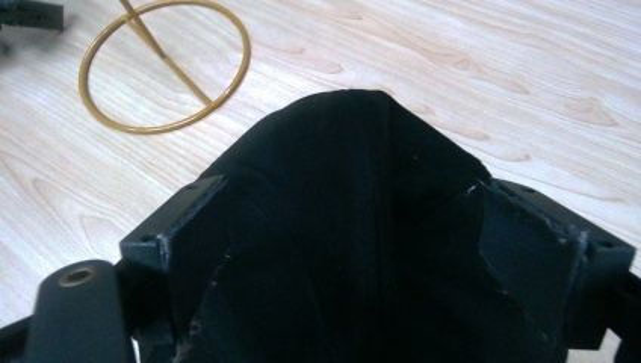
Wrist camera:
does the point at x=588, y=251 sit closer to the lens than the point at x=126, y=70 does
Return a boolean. True
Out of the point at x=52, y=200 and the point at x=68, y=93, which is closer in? The point at x=52, y=200.
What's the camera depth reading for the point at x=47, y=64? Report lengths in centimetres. About 31.9 cm.
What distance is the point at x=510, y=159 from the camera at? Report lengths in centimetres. About 25.4 cm.
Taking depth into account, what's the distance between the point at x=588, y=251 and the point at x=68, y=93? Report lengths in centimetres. About 38.6 cm.
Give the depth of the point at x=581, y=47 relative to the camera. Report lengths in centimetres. About 29.1 cm.
